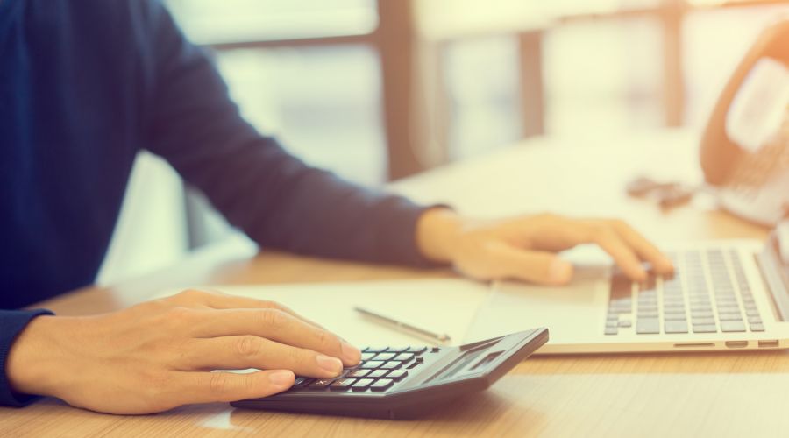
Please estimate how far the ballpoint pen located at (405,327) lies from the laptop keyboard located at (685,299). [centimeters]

About 18.6 centimeters, straight-line.

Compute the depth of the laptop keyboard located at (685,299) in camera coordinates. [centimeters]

91.4 centimeters or so.

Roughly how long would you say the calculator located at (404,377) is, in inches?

It's about 7.2 inches long.

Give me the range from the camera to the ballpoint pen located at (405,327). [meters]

I'd say 0.929 meters.

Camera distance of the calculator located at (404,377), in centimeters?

That's 79.8 centimeters.

